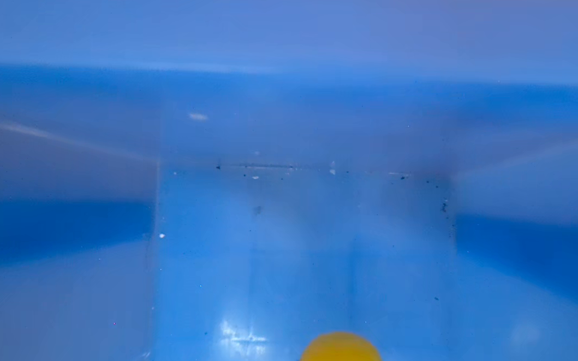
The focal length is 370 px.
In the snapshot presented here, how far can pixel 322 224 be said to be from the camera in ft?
0.505

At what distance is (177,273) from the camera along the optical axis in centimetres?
16.2

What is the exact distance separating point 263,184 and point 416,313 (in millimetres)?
82

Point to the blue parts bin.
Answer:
(339, 44)

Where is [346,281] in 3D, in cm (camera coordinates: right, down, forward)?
(2.5, 4.0, 15.2)

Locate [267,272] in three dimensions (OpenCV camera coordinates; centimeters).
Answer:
(-0.8, 3.7, 15.7)

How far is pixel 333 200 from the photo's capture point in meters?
0.154

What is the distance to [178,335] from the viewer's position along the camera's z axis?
16.1 centimetres

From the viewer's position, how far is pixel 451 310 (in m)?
0.143

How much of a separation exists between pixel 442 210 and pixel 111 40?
0.132 m

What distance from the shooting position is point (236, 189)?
160 mm

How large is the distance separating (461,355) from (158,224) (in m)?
0.134

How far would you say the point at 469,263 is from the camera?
0.129 metres

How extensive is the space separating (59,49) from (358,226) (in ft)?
0.394

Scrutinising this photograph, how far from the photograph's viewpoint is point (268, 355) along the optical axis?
0.155 metres
